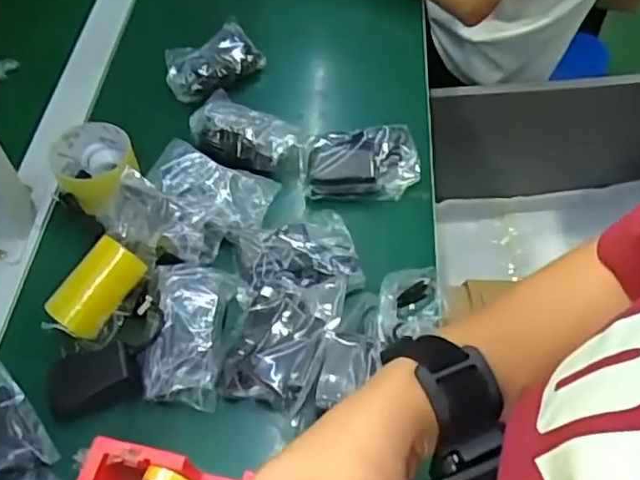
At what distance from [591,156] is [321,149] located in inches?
22.78

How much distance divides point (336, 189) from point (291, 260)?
0.113 m

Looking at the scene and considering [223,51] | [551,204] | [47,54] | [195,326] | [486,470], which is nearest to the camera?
[486,470]

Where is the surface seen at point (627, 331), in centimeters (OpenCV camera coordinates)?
(10.6, 3.2, 22.0)

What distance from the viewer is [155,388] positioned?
0.524m

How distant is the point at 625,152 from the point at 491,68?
263mm

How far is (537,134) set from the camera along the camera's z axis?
1.004 metres

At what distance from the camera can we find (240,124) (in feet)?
2.273

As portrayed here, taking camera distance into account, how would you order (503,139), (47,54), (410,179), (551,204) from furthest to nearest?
1. (47,54)
2. (551,204)
3. (503,139)
4. (410,179)

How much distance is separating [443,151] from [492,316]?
723 millimetres

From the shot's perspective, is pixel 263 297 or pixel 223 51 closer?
pixel 263 297

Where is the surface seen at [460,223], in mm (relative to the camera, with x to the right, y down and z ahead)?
(253, -30, 1150)

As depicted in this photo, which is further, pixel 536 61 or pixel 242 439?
pixel 536 61

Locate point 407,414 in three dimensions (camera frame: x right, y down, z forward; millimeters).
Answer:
(40, 79, 289)

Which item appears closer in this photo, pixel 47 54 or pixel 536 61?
pixel 536 61

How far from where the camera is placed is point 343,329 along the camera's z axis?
548 millimetres

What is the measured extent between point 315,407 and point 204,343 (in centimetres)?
10.9

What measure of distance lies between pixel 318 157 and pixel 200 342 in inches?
9.12

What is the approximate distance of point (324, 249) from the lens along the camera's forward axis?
60.3 centimetres

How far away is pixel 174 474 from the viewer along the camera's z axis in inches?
16.96

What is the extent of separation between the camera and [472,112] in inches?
37.55

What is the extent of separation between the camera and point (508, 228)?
1.153 metres

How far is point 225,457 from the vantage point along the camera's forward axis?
1.961 ft
